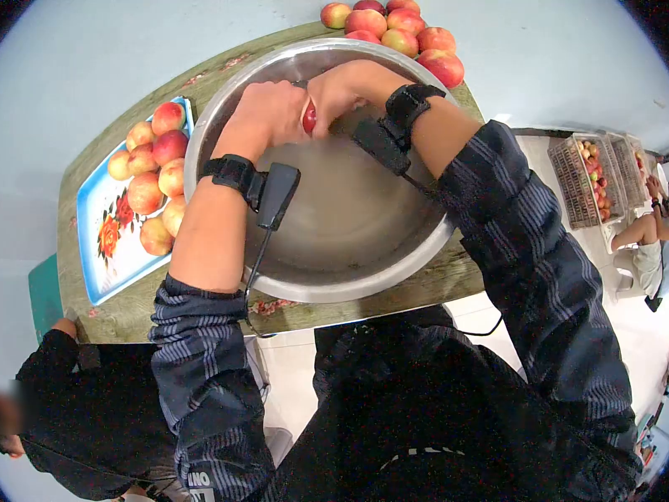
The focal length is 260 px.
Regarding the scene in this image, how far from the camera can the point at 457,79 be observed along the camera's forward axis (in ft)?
1.012

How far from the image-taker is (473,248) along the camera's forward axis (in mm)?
213

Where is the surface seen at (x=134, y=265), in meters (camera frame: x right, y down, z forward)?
(-0.402, 0.022, 0.402)

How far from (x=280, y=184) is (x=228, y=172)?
0.056 metres

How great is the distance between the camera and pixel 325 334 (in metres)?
0.494

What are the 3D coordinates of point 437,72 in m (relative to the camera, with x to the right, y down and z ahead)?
(0.160, -0.276, 0.303)

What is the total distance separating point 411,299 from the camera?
345 millimetres

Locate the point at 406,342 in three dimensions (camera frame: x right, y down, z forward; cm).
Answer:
(12.6, 15.7, 41.4)

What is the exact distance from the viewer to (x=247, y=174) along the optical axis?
24.1 centimetres

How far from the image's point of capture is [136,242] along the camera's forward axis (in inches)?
15.79

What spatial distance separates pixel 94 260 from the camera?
1.386ft

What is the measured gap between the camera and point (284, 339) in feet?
4.828

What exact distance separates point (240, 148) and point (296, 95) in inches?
4.23

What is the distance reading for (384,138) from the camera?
244 mm
